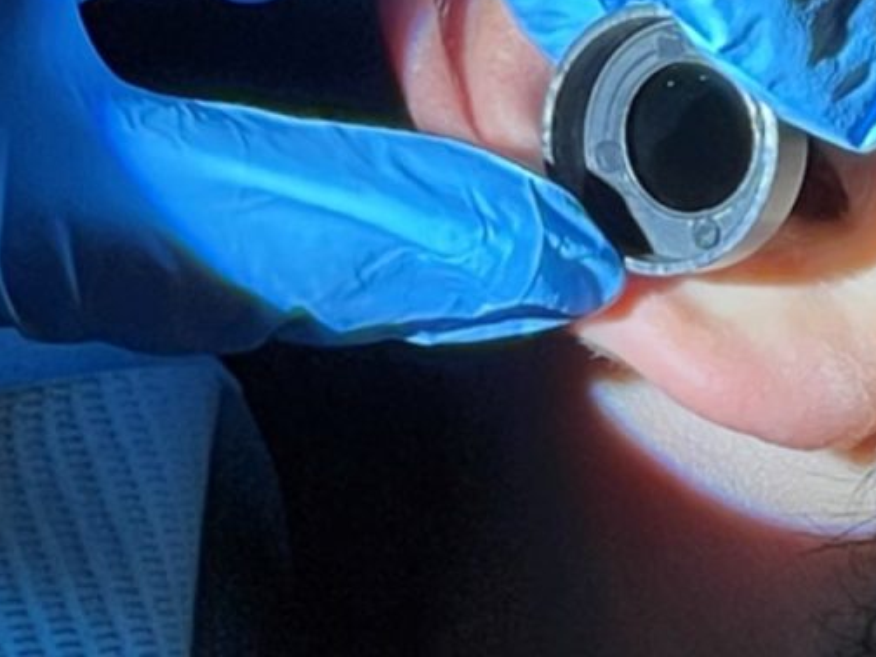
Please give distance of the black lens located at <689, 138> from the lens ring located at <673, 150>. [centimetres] about 0.2 cm
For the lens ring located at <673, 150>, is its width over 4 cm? nope
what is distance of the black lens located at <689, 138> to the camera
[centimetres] about 25.8 cm
